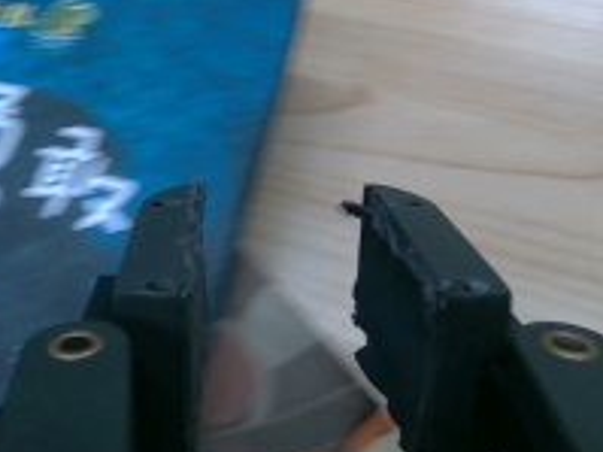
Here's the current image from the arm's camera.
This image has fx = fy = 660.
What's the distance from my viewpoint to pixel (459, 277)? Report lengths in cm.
~7.7 centimeters

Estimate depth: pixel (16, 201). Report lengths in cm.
~12.6 centimeters

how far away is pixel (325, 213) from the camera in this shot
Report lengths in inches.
~6.1 inches

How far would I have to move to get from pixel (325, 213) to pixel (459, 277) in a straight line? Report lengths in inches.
~3.2 inches

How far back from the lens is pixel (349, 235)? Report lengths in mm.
~154 millimeters

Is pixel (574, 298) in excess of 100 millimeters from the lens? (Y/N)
Y

